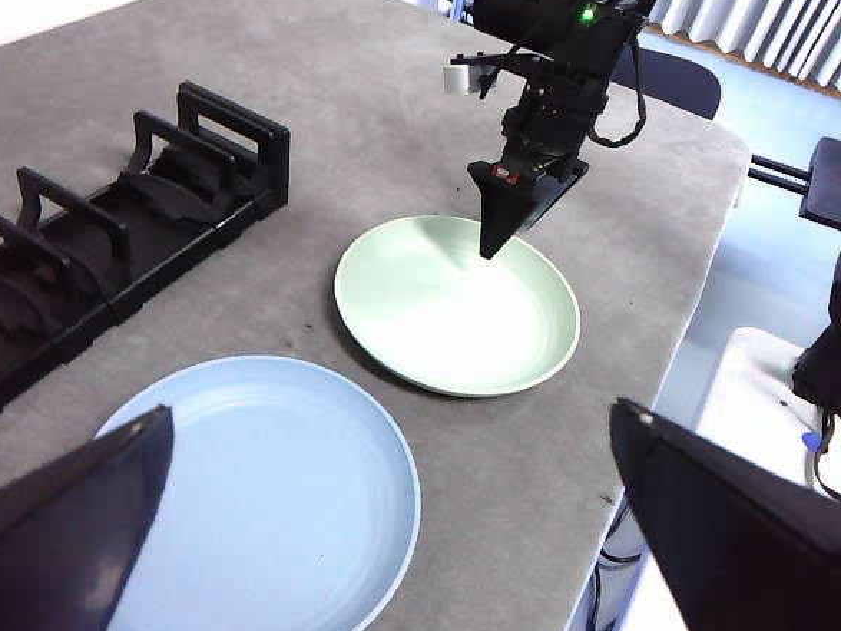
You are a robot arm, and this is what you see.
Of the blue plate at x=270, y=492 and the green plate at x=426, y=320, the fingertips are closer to the blue plate.
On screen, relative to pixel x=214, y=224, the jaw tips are lower.
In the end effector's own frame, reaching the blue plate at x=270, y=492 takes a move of 77 mm left, 187 mm down and 221 mm forward.
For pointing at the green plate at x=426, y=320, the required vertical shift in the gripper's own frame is down.
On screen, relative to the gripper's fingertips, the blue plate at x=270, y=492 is lower.
